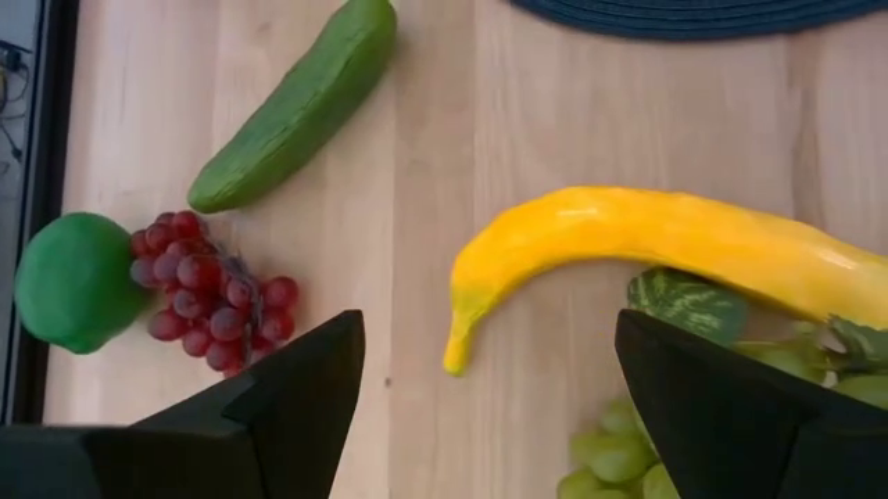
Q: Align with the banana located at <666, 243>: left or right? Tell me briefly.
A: The banana located at <666, 243>? right.
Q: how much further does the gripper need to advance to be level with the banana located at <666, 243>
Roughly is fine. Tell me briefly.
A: 7 centimeters.
